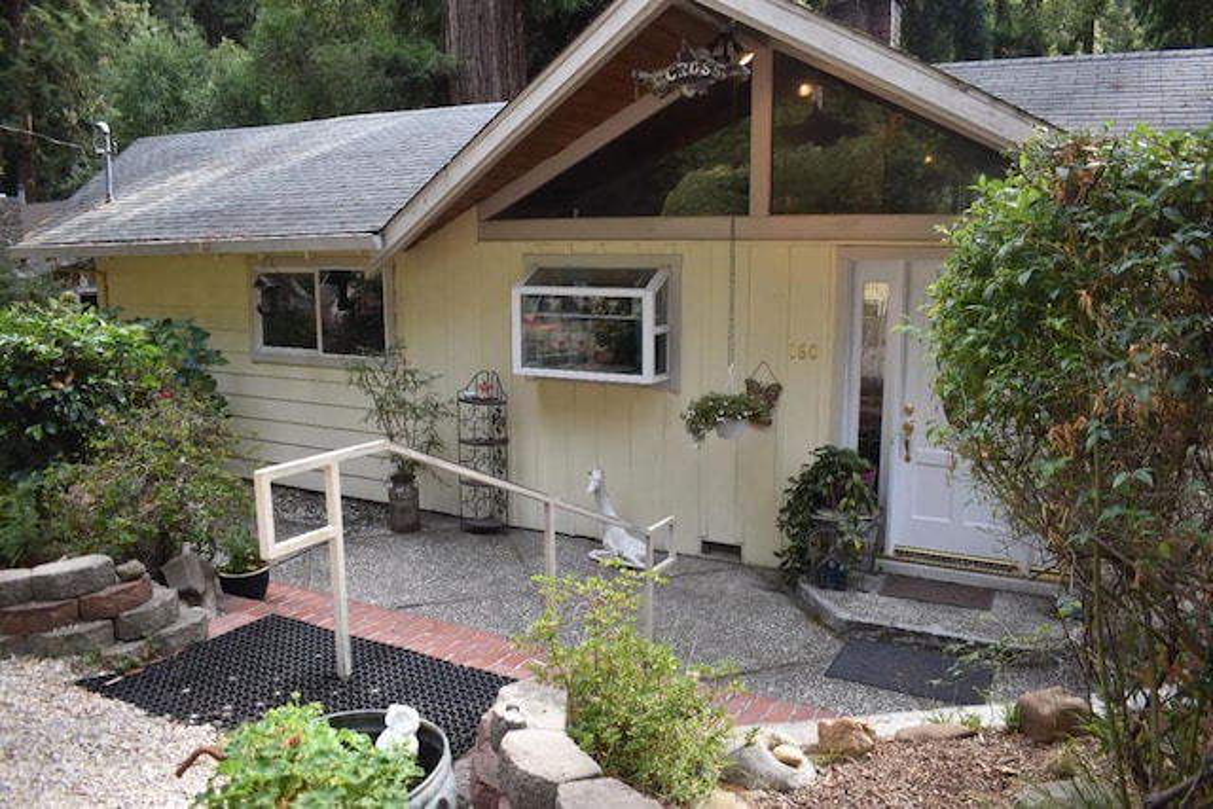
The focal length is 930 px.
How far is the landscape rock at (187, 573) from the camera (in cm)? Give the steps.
Edges: (173, 556), (211, 594)
True size ≈ 30.6 cm
Apparent size = √((211 - 173)² + (594 - 556)²) = 54 px
Distance from the camera = focal length × true size / apparent size = 930 × 30.6 / 54 = 527.0 cm
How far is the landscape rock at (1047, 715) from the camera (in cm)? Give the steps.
Edges: (1014, 714), (1090, 714)
True size ≈ 27.4 cm
Apparent size = 1090 - 1014 = 76 px
Distance from the camera = focal length × true size / apparent size = 930 × 27.4 / 76 = 335.3 cm
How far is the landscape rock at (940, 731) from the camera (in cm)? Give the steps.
Edges: (895, 732), (976, 730)
True size ≈ 30.8 cm
Apparent size = √((976 - 895)² + (732 - 730)²) = 81 px
Distance from the camera = focal length × true size / apparent size = 930 × 30.8 / 81 = 353.6 cm
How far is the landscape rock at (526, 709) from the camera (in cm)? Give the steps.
Edges: (485, 715), (566, 715)
True size ≈ 26.5 cm
Apparent size = 566 - 485 = 81 px
Distance from the camera = focal length × true size / apparent size = 930 × 26.5 / 81 = 304.3 cm
